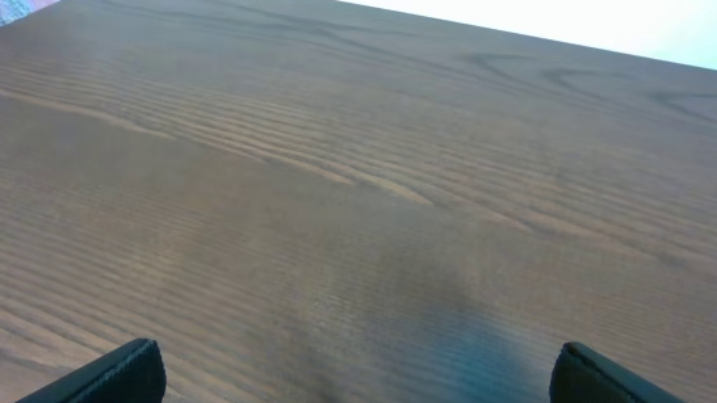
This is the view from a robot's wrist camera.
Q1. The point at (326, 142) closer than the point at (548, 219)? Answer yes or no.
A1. no

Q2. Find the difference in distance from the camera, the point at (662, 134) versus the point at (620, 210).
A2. Just about 7.9 centimeters.

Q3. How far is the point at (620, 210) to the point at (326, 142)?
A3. Estimated: 23.9 centimeters.

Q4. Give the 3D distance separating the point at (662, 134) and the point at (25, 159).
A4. Approximately 55.5 centimeters.

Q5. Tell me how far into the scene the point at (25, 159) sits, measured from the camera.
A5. Estimated at 32.6 centimeters.

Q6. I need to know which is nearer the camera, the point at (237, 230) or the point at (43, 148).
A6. It's the point at (237, 230).

